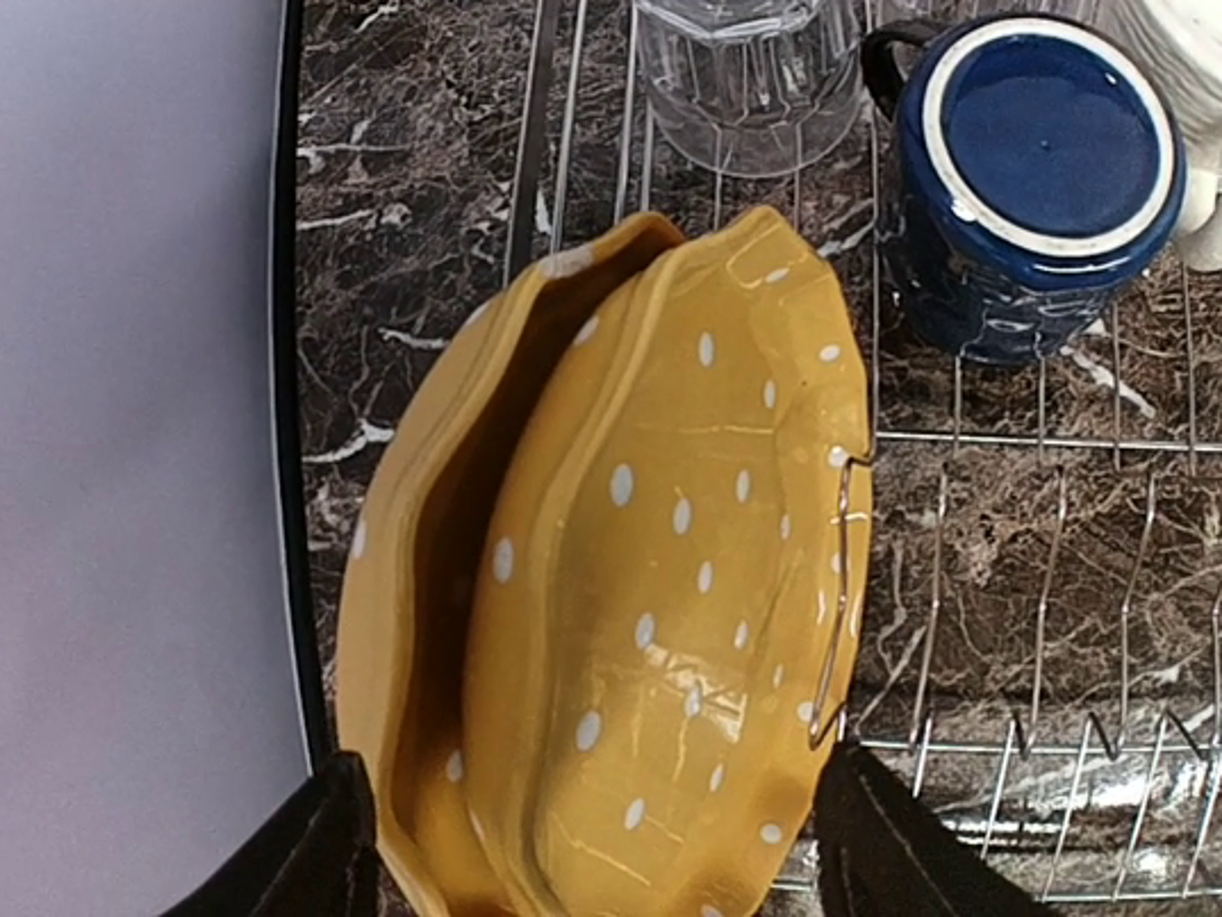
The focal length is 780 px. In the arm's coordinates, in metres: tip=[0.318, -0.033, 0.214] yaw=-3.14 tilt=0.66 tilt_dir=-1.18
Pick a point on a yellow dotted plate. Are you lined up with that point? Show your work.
Yellow dotted plate: pixel (433, 490)
Spot straight below the gripper: (745, 611)
Gap right in the image ≈ -0.028 m
Gap up in the image ≈ 0.040 m
Image right, in the arm's axes = (cos(yaw), sin(yaw)) = (cos(-3.14), sin(-3.14)) = (-1.000, -0.002)
Image up, in the arm's axes = (-sin(yaw), cos(yaw)) = (0.002, -1.000)
Move = gap right * image right + gap up * image up = -0.028 * (-1.000, -0.002) + 0.040 * (0.002, -1.000) = (0.028, -0.040) m
New position = tip + move = (0.318, -0.033) + (0.028, -0.040) = (0.346, -0.073) m
Distance to move = sqrt(0.028^2 + (-0.040)^2) = 0.049 m
Lined up (within 0.02 m)? 0.049 >= 0.02, so no
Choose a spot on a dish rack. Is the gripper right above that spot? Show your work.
Dish rack: pixel (1095, 615)
Spot straight below the gripper: (745, 611)
Gap right in the image ≈ 0.138 m
Gap up in the image ≈ -0.011 m
Image right, in the arm's axes = (cos(yaw), sin(yaw)) = (cos(-3.14), sin(-3.14)) = (-1.000, -0.002)
Image up, in the arm's axes = (-sin(yaw), cos(yaw)) = (0.002, -1.000)
Move = gap right * image right + gap up * image up = 0.138 * (-1.000, -0.002) + (-0.011) * (0.002, -1.000) = (-0.138, 0.011) m
New position = tip + move = (0.318, -0.033) + (-0.138, 0.011) = (0.180, -0.022) m
Distance to move = sqrt((-0.138)^2 + 0.011^2) = 0.138 m
Lined up (within 0.02 m)? 0.138 >= 0.02, so no
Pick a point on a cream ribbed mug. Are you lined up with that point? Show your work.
Cream ribbed mug: pixel (1214, 5)
Spot straight below the gripper: (745, 611)
Gap right in the image ≈ 0.165 m
Gap up in the image ≈ 0.167 m
Image right, in the arm's axes = (cos(yaw), sin(yaw)) = (cos(-3.14), sin(-3.14)) = (-1.000, -0.002)
Image up, in the arm's axes = (-sin(yaw), cos(yaw)) = (0.002, -1.000)
Move = gap right * image right + gap up * image up = 0.165 * (-1.000, -0.002) + 0.167 * (0.002, -1.000) = (-0.165, -0.167) m
New position = tip + move = (0.318, -0.033) + (-0.165, -0.167) = (0.153, -0.200) m
Distance to move = sqrt((-0.165)^2 + (-0.167)^2) = 0.235 m
Lined up (within 0.02 m)? 0.235 >= 0.02, so no
